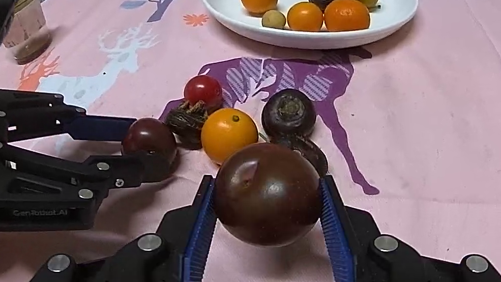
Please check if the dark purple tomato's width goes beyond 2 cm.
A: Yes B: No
A
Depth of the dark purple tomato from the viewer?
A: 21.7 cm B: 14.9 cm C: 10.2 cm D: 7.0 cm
C
